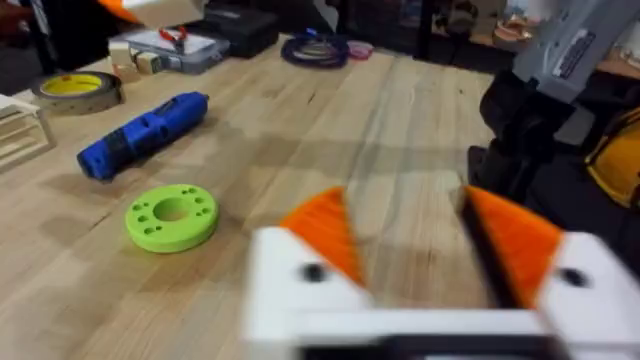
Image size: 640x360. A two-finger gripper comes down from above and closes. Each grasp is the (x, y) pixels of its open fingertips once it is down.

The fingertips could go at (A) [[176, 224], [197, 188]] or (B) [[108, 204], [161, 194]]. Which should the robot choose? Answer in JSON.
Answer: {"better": "A", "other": "finger_hits_object"}

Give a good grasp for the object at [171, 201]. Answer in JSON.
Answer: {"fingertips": [[170, 218], [218, 251]]}

